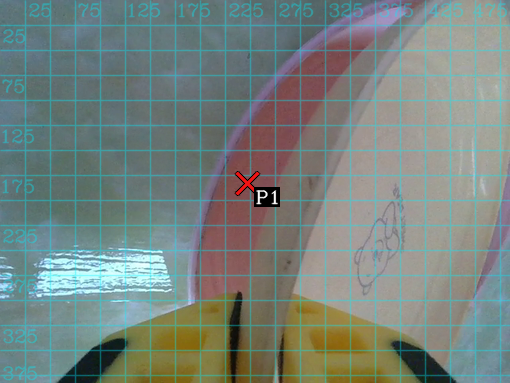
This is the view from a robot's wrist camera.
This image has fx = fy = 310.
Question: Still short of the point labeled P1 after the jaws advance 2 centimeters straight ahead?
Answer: Yes

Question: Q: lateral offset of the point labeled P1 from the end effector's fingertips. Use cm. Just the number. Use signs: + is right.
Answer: -0.5

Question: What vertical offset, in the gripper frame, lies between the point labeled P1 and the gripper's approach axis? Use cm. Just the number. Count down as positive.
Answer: -1.4

